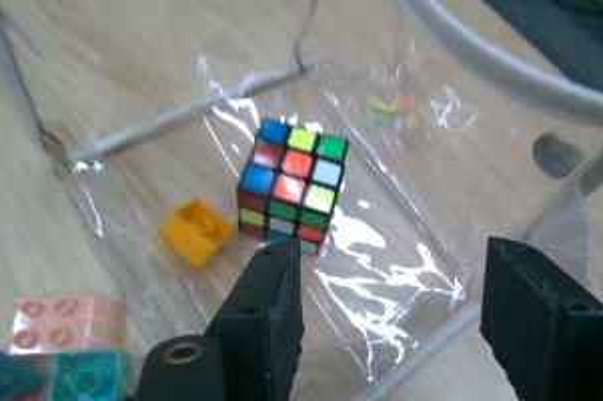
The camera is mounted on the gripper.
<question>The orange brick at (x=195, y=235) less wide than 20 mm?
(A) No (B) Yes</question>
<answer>(A)</answer>
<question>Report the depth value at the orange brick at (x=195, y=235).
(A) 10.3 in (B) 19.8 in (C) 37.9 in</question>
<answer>(A)</answer>
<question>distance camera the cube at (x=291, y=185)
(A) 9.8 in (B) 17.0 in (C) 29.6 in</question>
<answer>(A)</answer>
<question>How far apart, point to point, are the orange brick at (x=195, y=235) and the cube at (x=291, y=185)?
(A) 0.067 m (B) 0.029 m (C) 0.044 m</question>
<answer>(A)</answer>
